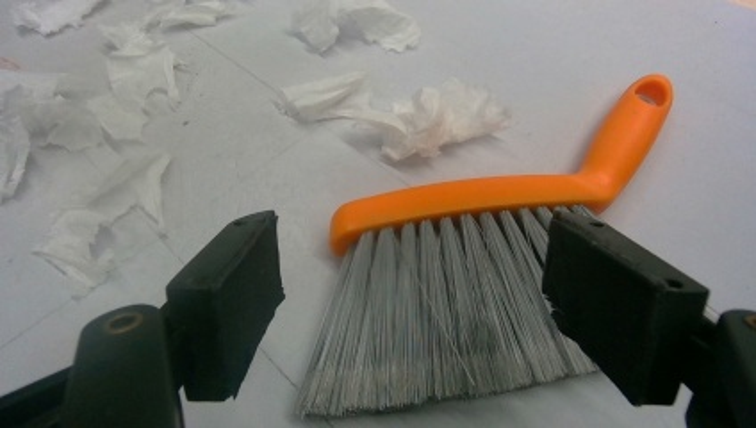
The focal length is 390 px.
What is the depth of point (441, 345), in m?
0.12
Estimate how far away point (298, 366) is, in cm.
13.2
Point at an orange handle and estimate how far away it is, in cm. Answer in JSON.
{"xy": [589, 188], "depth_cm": 15.9}
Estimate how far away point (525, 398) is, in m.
0.13
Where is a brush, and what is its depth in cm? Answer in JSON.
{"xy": [439, 332], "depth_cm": 12.6}
